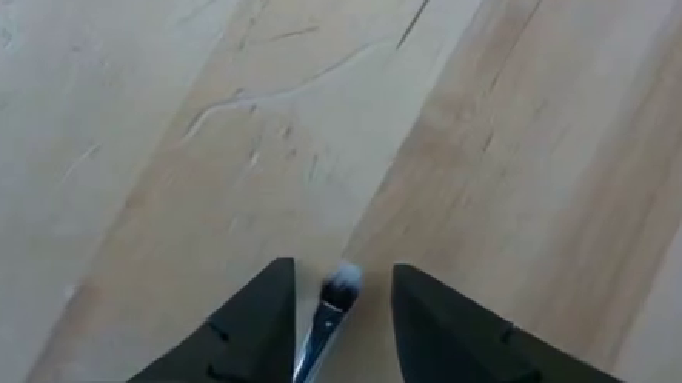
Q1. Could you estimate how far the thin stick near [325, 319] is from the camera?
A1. 0.101 m

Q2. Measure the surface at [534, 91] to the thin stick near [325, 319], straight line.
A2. 0.065 m

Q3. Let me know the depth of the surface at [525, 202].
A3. 0.110 m

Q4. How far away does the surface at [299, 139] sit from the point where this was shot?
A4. 0.097 m

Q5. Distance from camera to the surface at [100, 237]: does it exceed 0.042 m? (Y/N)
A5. Y

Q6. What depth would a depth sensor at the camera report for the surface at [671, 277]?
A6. 0.121 m

